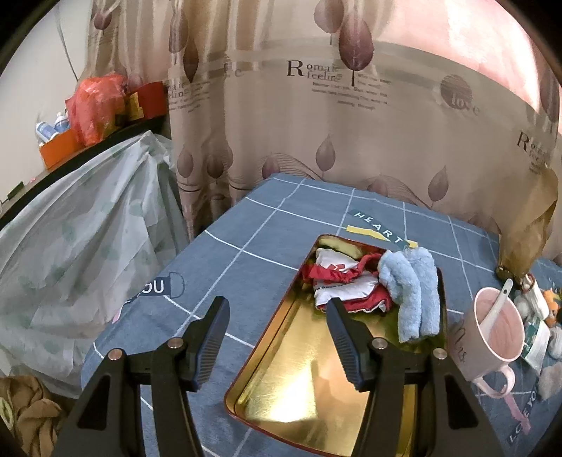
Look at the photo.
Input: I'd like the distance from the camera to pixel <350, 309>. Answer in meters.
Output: About 0.225 m
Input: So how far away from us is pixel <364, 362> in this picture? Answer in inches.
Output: About 2.6 in
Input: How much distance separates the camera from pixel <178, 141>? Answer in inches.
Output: About 18.6 in
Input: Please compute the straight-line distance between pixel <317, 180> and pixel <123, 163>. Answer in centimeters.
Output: About 56.4 cm
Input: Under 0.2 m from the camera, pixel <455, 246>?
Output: No
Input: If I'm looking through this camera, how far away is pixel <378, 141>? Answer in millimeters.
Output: About 398 mm
